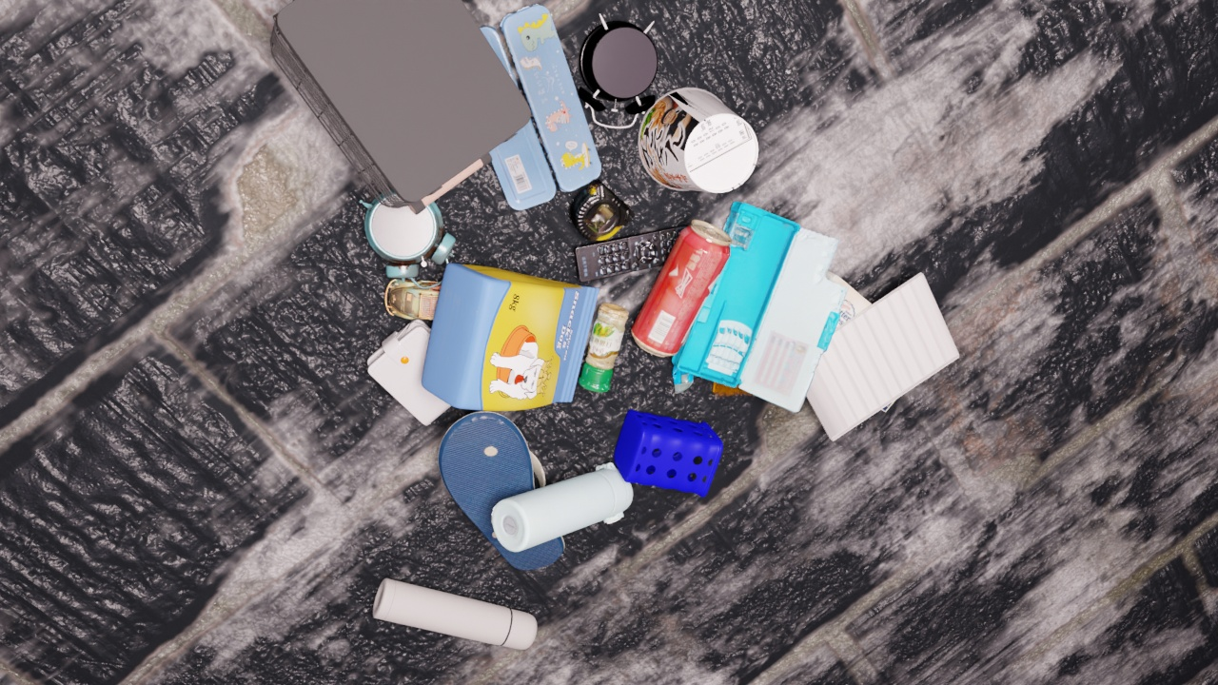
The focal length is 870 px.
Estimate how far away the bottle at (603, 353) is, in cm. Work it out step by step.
Edge pixels: (614, 304), (592, 391)
Real span ≈ 11.5 cm
Span in the image = √((614 - 592)² + (391 - 304)²) = 90 px
Distance = focal length × real span / span in the image = 870 × 11.5 / 90 = 111.2 cm
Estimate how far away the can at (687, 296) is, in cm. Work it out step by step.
Edge pixels: (714, 225), (646, 352)
Real span ≈ 17.8 cm
Span in the image = √((714 - 646)² + (352 - 225)²) = 144 px
Distance = focal length × real span / span in the image = 870 × 17.8 / 144 = 107.5 cm
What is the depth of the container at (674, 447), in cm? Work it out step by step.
Edge pixels: (616, 443), (719, 462)
Real span ≈ 13.8 cm
Span in the image = √((719 - 616)² + (462 - 443)²) = 105 px
Distance = focal length × real span / span in the image = 870 × 13.8 / 105 = 114.3 cm
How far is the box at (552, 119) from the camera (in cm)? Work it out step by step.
Edge pixels: (509, 14), (567, 192)
Real span ≈ 21.3 cm
Span in the image = √((567 - 509)² + (192 - 14)²) = 187 px
Distance = focal length × real span / span in the image = 870 × 21.3 / 187 = 99.1 cm
